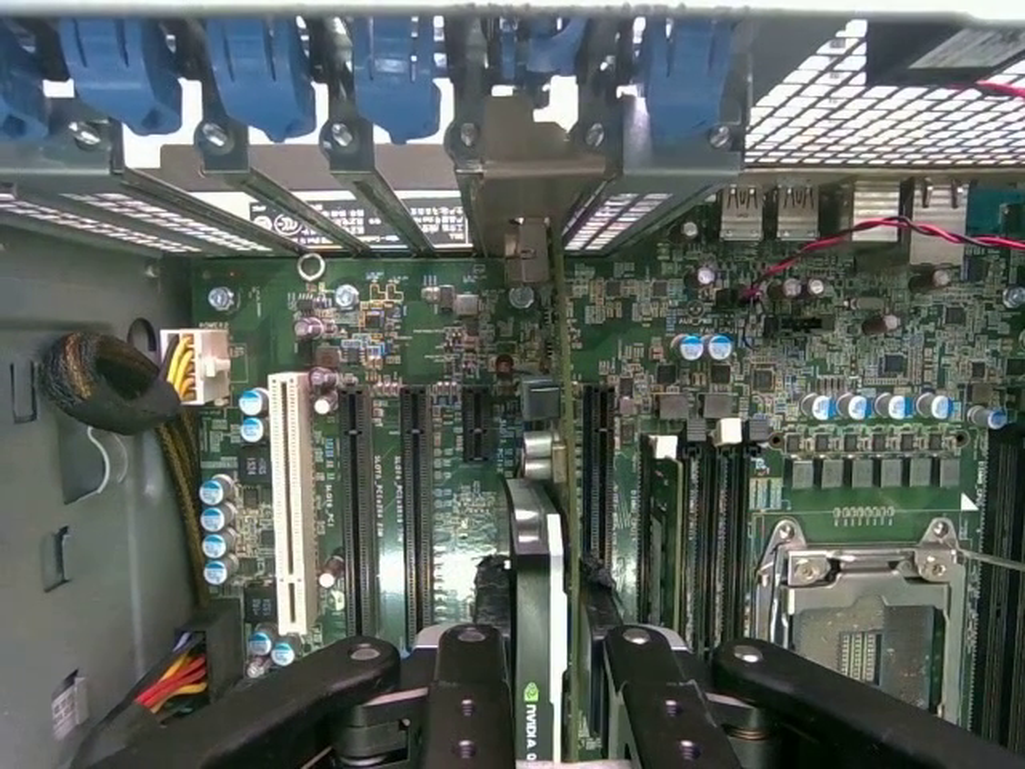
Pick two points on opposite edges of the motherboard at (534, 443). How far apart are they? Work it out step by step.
True size ≈ 27.4 cm
Edge pixels: (202, 421), (986, 474)
Apparent size = √((986 − 202)² + (474 − 421)²) = 786 px
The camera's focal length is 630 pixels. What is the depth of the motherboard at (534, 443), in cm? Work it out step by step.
Distance from the camera = focal length × true size / apparent size = 630 × 27.4 / 786 = 22.0 cm
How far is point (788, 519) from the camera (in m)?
0.220
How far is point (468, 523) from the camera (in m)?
0.218
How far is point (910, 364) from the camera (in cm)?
21.7
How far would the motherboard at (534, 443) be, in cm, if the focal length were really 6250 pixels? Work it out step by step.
Distance from the camera = focal length × true size / apparent size = 6250 × 27.4 / 786 = 217.9 cm
